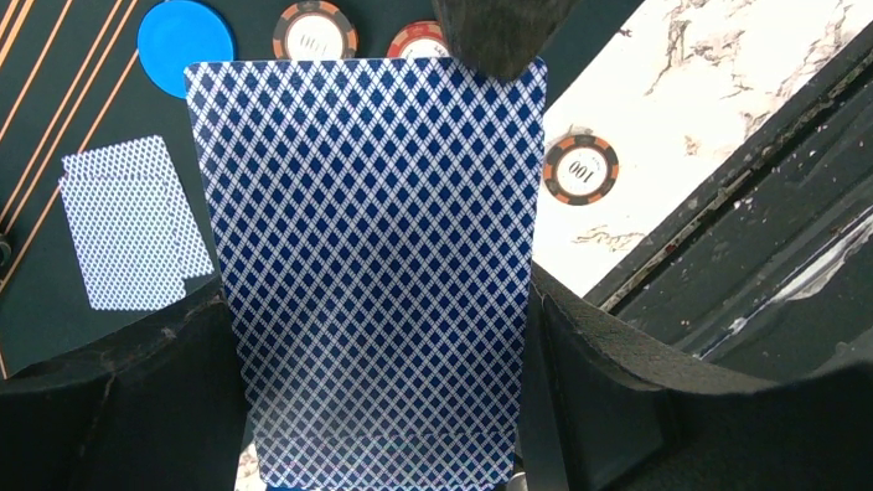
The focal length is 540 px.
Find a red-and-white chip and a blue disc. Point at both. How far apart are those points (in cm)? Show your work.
Red-and-white chip: at (418, 41), depth ≈ 26.5 cm
Blue disc: at (184, 32), depth ≈ 27.2 cm
Offset in the image plane ≈ 11.9 cm
Depth offset = 27.2 − 26.5 = 0.7 cm
Distance = √(offset in the image plane² + depth offset²) = √(11.9² + 0.7²) = 11.9 cm
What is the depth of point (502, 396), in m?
0.121
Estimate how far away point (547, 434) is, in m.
0.102
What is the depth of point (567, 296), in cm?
11.1
